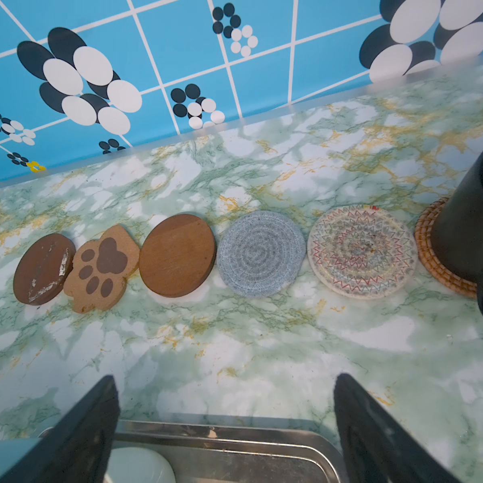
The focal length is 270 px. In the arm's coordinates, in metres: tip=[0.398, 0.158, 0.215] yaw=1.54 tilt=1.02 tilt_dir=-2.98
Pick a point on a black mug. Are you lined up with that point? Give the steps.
Black mug: at (481, 235)
Spot straight below the gripper: (279, 400)
Offset right in the image ≈ 0.172 m
Offset up in the image ≈ 0.104 m
Image right, in the arm's axes = (cos(yaw), sin(yaw)) = (cos(1.54), sin(1.54)) = (0.031, 1.000)
Image up, in the arm's axes = (-sin(yaw), cos(yaw)) = (-1.000, 0.031)
Move = offset right × image right + offset up × image up = 0.172 × (0.031, 1.000) + 0.104 × (-1.000, 0.031) = (-0.099, 0.175) m
Target = tip + move = (0.398, 0.158) + (-0.099, 0.175) = (0.299, 0.333) m
Length of the move = √((-0.099)² + 0.175²) = 0.201 m
Lined up (within 0.02 m)? 0.201 ≥ 0.02, so no
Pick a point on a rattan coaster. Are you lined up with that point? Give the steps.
Rattan coaster: at (448, 279)
Spot straight below the gripper: (279, 400)
Offset right in the image ≈ 0.170 m
Offset up in the image ≈ 0.096 m
Image right, in the arm's axes = (cos(yaw), sin(yaw)) = (cos(1.54), sin(1.54)) = (0.031, 1.000)
Image up, in the arm's axes = (-sin(yaw), cos(yaw)) = (-1.000, 0.031)
Move = offset right × image right + offset up × image up = 0.170 × (0.031, 1.000) + 0.096 × (-1.000, 0.031) = (-0.091, 0.173) m
Target = tip + move = (0.398, 0.158) + (-0.091, 0.173) = (0.307, 0.331) m
Length of the move = √((-0.091)² + 0.173²) = 0.195 m
Lined up (within 0.02 m)? 0.195 ≥ 0.02, so no
